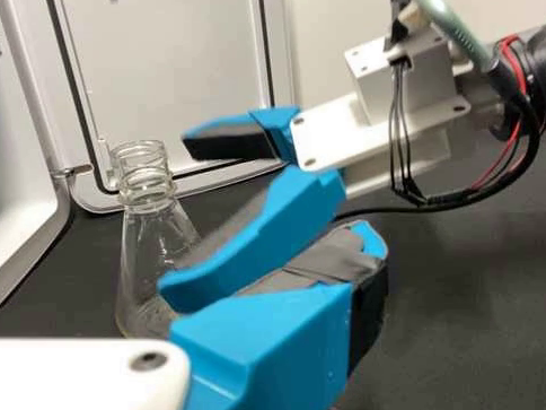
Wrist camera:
Prompt: Compare the depth of pixel (148, 203) and pixel (422, 262); which is closer to the camera? Format: JSON
Response: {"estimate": "pixel (148, 203)"}

Prompt: Which one is more in the foreground, pixel (100, 285) or pixel (225, 35)? Format: JSON
Response: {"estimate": "pixel (100, 285)"}

Prompt: Based on this photo, what's the distance between pixel (148, 203) and pixel (84, 5) (inches)? No need to be exact. Format: JSON
Response: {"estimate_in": 10}

Prompt: What's the depth to pixel (79, 70) (inches)? No need to be exact. Format: JSON
Response: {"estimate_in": 19}

Prompt: Pixel (422, 262) from pixel (100, 285), distance (inches)? No need to be exact. Format: JSON
Response: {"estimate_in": 10}

Prompt: What depth does the camera see pixel (84, 103) at (inches)? No need to be exact. Format: JSON
Response: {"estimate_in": 19}

Prompt: Estimate the camera's range to pixel (84, 5). I need it in inches. No need to be exact. Format: JSON
Response: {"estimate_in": 18}

